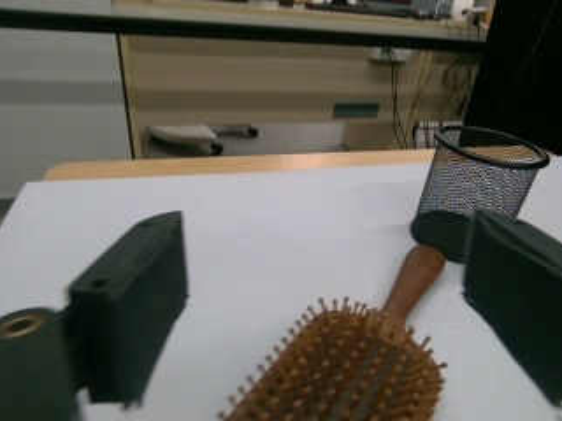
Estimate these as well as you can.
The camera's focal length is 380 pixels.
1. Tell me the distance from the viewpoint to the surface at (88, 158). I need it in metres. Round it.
Somewhere near 1.38 metres.
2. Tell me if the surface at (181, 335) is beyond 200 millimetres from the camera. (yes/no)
yes
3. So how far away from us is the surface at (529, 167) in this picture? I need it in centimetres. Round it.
Depth: 29 centimetres.
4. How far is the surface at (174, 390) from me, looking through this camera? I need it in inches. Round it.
Looks like 8 inches.
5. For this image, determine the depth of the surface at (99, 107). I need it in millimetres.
1305 millimetres.
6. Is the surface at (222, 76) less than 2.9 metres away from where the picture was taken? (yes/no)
yes
